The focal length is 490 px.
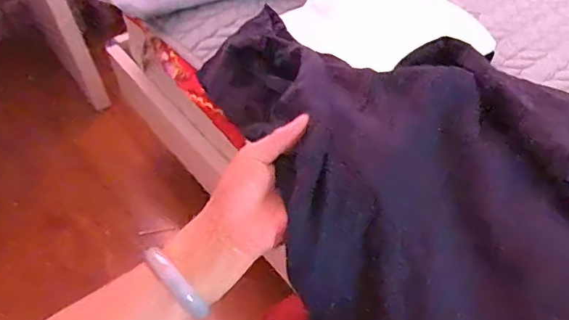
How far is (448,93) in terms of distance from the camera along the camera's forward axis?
46.4 centimetres

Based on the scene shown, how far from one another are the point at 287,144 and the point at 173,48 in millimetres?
382

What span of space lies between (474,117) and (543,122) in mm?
81

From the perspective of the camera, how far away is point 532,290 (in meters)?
0.43

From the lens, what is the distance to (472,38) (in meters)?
0.63

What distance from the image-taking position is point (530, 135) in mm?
455

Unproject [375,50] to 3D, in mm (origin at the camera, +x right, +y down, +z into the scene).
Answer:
(117, -140, 610)

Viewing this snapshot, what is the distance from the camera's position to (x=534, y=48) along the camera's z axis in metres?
0.67

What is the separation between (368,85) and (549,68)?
1.066 feet

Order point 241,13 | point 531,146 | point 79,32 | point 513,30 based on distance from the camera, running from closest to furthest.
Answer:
point 531,146
point 513,30
point 241,13
point 79,32

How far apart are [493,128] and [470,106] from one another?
3.1 centimetres

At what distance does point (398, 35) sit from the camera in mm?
643

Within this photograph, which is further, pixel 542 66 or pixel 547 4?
pixel 547 4

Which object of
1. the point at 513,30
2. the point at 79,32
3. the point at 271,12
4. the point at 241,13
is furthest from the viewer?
the point at 79,32

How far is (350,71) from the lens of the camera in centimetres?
50.1

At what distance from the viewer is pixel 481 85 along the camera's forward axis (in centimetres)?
46.4

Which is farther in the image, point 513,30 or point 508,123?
point 513,30

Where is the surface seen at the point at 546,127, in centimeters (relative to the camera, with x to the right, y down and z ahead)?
(26.8, -3.3, 46.5)

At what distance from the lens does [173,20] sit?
2.586 ft

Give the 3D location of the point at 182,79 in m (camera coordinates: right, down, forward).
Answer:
(-0.145, -0.121, 0.764)

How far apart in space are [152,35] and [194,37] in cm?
9.8

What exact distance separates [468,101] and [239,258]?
26.0cm

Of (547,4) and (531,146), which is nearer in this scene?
(531,146)
